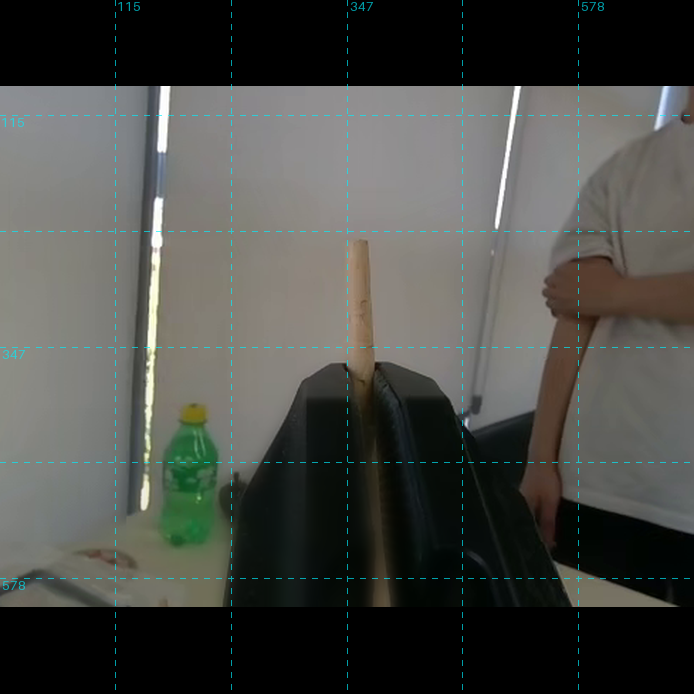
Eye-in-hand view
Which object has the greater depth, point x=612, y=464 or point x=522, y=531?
point x=612, y=464

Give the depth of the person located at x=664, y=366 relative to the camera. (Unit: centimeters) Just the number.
89.6

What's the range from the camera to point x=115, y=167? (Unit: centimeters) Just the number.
76.6

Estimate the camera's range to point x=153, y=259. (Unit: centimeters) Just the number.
85.3

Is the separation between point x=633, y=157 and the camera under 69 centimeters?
No.

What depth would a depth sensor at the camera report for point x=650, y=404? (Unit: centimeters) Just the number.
90.4

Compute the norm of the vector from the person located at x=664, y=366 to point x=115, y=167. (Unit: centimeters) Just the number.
87.3

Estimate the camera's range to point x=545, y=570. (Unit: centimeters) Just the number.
6.4

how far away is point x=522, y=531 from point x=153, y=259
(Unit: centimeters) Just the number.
86.5

